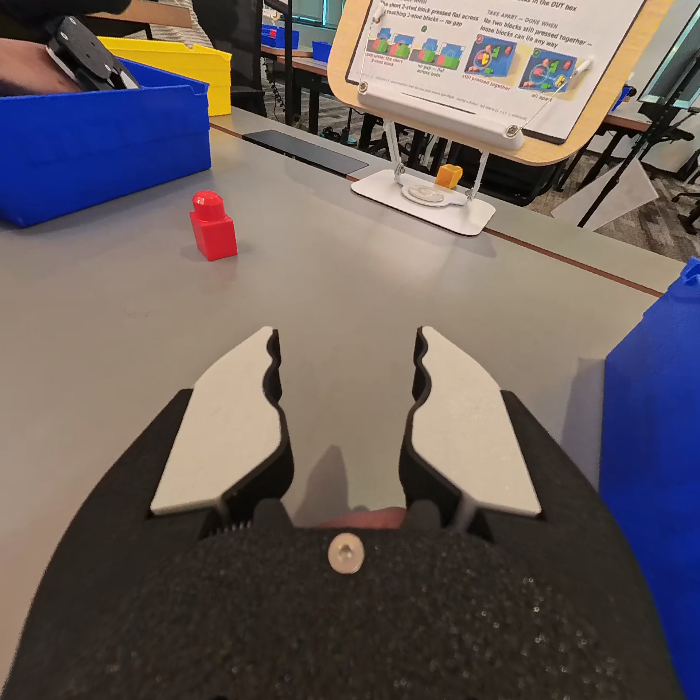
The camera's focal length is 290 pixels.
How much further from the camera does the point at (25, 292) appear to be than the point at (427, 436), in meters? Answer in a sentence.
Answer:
The point at (25, 292) is farther by 0.166 meters.
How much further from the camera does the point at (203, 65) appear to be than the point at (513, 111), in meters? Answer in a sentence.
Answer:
The point at (203, 65) is farther by 0.252 meters.
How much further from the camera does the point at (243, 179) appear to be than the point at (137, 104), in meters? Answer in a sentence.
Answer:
The point at (243, 179) is farther by 0.128 meters.
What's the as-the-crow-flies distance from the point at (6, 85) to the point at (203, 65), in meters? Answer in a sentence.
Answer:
My estimate is 0.424 meters.
